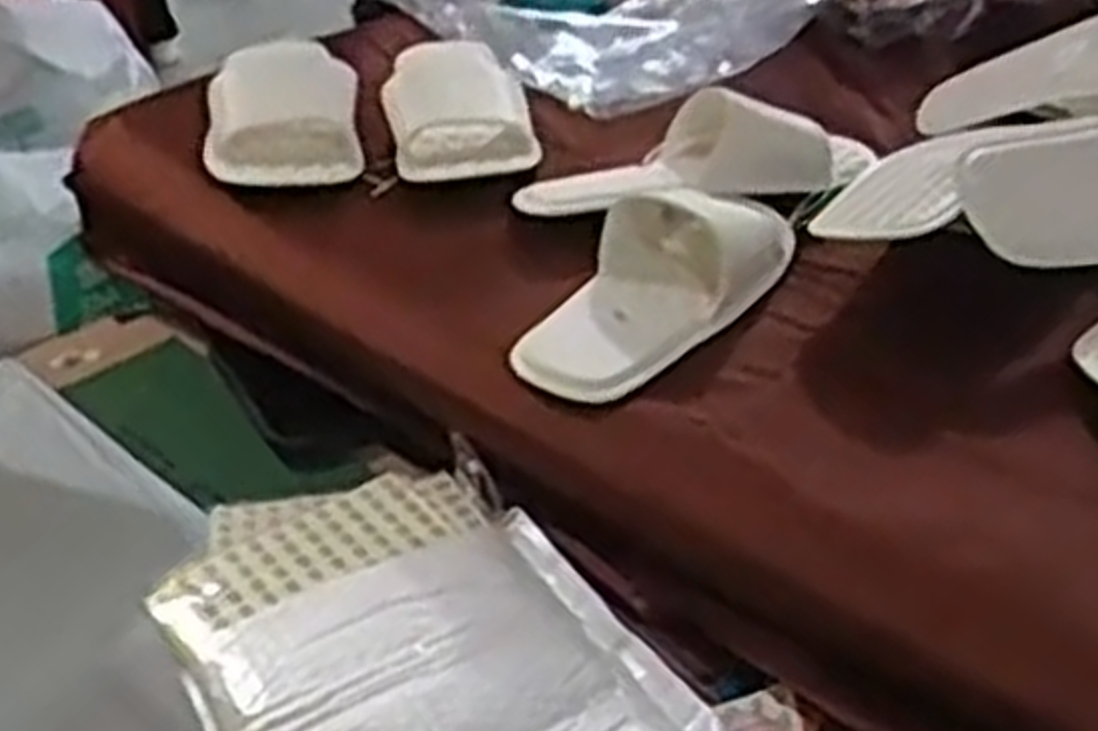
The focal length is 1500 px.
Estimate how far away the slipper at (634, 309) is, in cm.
88.9
